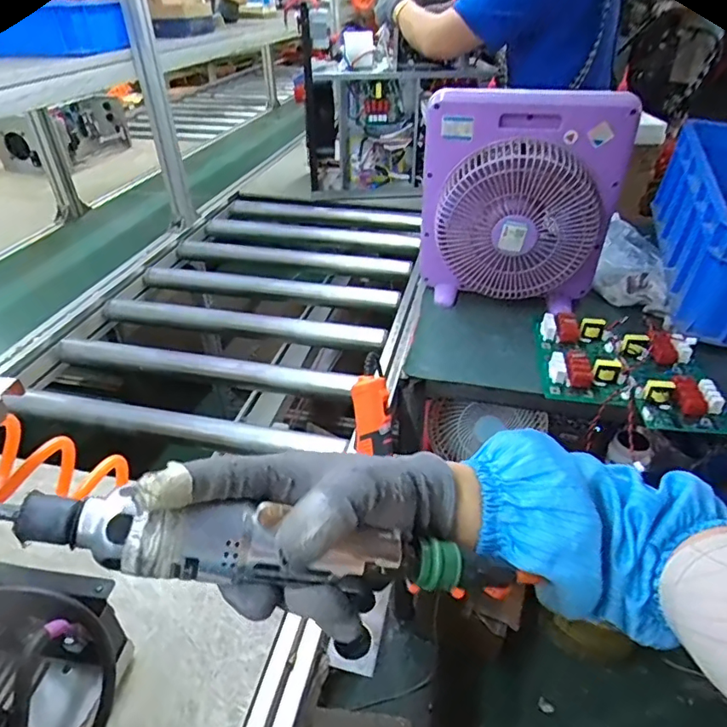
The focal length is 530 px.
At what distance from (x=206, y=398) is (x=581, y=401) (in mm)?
1192

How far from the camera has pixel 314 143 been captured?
4.520 ft

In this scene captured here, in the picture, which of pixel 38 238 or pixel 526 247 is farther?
pixel 38 238

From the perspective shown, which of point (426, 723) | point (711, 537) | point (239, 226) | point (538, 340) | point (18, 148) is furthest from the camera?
point (18, 148)

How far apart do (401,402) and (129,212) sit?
95.3 centimetres

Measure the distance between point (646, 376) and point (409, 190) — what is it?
828 millimetres

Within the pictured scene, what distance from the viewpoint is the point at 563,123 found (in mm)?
747

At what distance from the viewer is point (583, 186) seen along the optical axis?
763mm

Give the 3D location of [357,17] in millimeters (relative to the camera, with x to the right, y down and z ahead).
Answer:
(-24, -1477, 2245)

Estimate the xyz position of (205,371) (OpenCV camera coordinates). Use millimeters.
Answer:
(-274, 14, 913)

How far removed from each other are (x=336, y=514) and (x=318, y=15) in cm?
128.2

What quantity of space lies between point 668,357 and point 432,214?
1.405ft

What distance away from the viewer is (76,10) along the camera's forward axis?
3.118 ft

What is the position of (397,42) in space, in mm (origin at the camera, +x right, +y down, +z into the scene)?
(79, -738, 1212)

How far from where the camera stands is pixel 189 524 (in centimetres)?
24.5

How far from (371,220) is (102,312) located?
71.6cm

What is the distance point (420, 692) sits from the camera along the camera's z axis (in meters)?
1.113

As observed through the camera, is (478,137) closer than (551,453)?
No

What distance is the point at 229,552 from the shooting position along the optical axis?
247 millimetres

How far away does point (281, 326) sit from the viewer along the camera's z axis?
3.281 feet

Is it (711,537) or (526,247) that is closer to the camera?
(711,537)

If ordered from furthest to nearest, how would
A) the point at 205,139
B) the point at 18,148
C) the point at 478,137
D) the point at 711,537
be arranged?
the point at 205,139 → the point at 18,148 → the point at 478,137 → the point at 711,537

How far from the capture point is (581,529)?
0.984 feet
